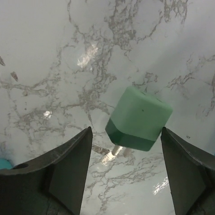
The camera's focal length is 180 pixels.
I need to move sideways to line up with the green plug adapter at (138, 117), and the move is 10 mm right.
